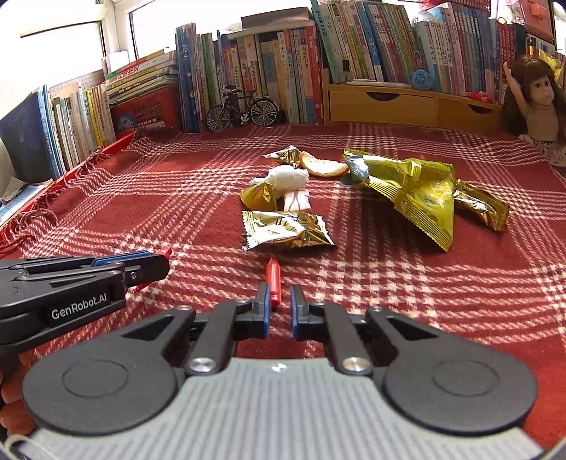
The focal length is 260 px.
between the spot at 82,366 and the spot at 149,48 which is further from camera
spot at 149,48

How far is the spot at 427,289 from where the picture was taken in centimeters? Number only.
16.5

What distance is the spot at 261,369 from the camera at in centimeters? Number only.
5.5

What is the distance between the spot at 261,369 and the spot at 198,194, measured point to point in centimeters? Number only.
28.6

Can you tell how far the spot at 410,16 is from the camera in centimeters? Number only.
40.9

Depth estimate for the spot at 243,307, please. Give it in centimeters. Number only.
9.4

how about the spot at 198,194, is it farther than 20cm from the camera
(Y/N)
Y

